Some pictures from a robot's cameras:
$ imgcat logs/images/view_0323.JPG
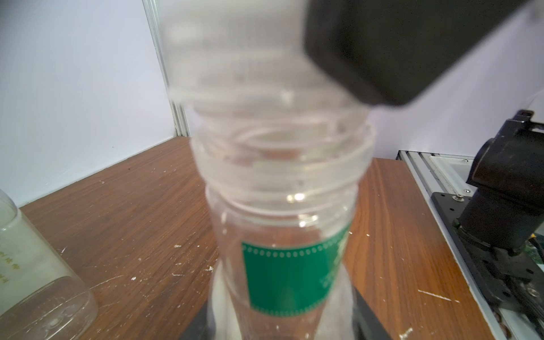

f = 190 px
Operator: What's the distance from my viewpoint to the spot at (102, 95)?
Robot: 47.6 cm.
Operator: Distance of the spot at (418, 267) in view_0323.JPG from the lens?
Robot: 23.6 cm.
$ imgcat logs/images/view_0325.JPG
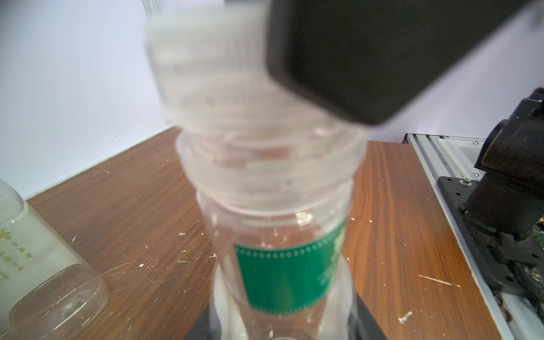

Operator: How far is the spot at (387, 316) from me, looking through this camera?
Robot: 18.4 cm.
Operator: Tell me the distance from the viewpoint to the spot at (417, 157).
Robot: 41.1 cm.
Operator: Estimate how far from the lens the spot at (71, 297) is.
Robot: 17.3 cm.
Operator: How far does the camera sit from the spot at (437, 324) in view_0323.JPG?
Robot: 18.5 cm.
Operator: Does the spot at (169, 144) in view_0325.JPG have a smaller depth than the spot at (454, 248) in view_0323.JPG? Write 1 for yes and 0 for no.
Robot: 0
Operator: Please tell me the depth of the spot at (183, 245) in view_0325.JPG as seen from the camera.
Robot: 25.9 cm.
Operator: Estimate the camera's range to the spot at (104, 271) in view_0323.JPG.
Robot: 23.9 cm.
